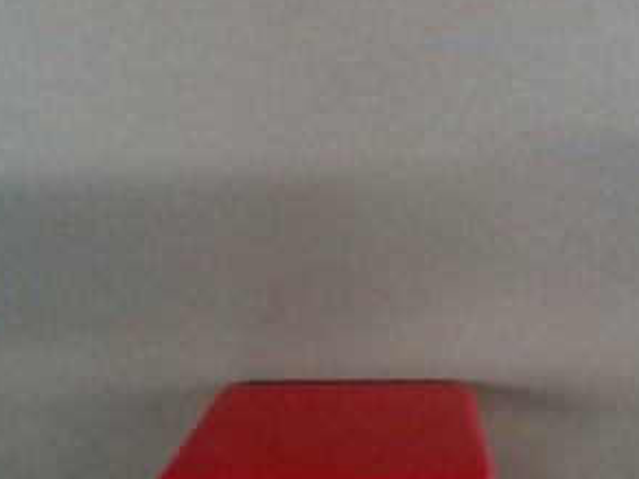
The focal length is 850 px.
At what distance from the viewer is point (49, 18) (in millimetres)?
163

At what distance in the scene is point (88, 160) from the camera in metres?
0.17

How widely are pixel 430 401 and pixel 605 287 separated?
0.04 m

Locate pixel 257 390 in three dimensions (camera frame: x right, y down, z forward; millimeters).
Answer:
(-11, 29, 164)

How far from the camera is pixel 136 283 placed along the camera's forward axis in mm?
168

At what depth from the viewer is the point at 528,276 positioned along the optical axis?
16.0 cm

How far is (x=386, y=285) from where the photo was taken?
16.3 centimetres

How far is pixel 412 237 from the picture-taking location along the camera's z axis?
16.1cm

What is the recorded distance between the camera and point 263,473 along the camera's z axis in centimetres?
12.7

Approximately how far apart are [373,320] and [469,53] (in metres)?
0.05

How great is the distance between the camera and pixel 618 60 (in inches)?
6.03

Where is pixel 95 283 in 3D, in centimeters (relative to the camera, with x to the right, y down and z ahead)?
(-4.3, 0.8, 16.9)

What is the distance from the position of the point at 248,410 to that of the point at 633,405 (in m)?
0.07

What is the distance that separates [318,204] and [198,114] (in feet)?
0.09

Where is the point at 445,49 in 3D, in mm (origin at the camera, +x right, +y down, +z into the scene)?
(24, -36, 156)

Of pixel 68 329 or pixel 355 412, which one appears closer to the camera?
pixel 355 412

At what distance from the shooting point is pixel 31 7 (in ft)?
0.53

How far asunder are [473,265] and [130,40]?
0.255 ft

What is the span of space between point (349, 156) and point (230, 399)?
5.0 centimetres
